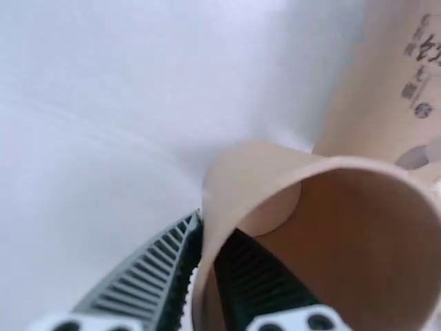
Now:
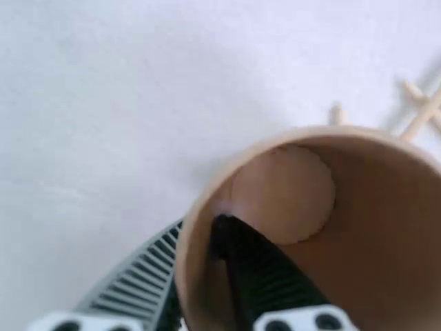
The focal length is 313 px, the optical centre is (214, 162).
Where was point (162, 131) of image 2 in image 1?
[246, 108]
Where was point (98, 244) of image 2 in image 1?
[157, 203]
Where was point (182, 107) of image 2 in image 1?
[270, 90]
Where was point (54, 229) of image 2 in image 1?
[117, 182]
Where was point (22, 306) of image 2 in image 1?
[63, 251]
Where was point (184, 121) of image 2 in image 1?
[268, 103]
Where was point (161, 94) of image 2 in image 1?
[253, 73]
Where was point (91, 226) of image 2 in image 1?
[155, 185]
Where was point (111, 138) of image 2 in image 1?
[196, 105]
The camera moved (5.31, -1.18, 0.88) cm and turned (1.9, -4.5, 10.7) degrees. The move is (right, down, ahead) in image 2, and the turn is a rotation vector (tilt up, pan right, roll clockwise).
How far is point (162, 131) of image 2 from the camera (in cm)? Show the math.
Match in image 1: (246, 108)
Lens distortion: small
Without the rotation = (246, 108) rotated by (-1.9, 4.5, -10.7) degrees = (261, 111)
Disparity in x = 261 - 162 = 99 px
Pixels from centre = 261 - 214 = 47 px
Depth = (focal length * move right - pixels from centre * move ahead) / disparity = (313 * 5.31 - 47 * 0.88) / 99 = (1662.03 - 41.36) / 99 = 1620.67 / 99 = 16.4 cm
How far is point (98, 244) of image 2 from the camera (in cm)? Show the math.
Match in image 1: (157, 203)
Lens distortion: small
Without the rotation = (157, 203) rotated by (-1.9, 4.5, -10.7) degrees = (191, 221)
Disparity in x = 191 - 98 = 93 px
Pixels from centre = 191 - 214 = -23 px
Depth = (focal length * move right - pixels from centre * move ahead) / disparity = (313 * 5.31 - (-23) * 0.88) / 93 = (1662.03 - (-20.24)) / 93 = 1682.27 / 93 = 18.1 cm
